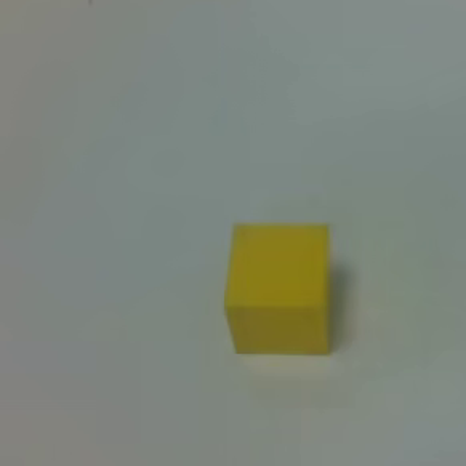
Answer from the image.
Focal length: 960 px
I need the width of the yellow cube at (x=277, y=281). Round it.
=> 4 centimeters
Estimate depth: the yellow cube at (x=277, y=281). Round it.
=> 39 centimeters
